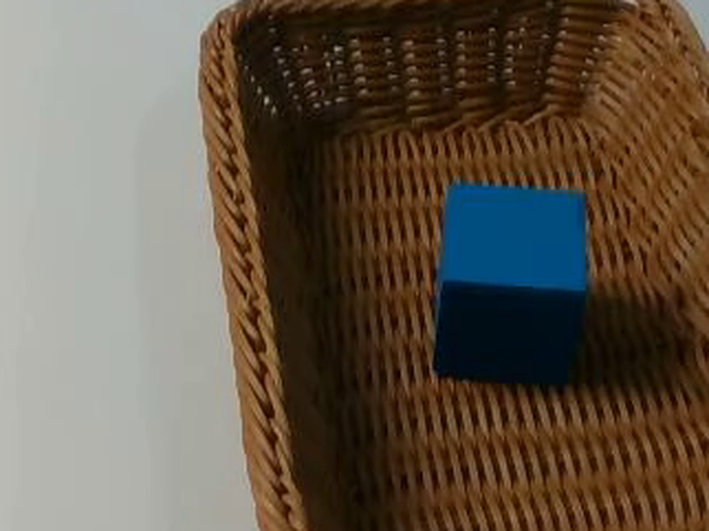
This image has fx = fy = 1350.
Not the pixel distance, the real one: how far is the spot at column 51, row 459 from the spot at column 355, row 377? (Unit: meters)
0.115 m.
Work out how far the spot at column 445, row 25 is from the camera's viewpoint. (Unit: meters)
0.584 m.
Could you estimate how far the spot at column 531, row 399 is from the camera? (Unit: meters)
0.494 m.
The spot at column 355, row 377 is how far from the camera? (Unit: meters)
0.499 m.
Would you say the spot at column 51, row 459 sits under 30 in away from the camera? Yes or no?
Yes.
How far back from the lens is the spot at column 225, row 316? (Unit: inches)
21.1 in.
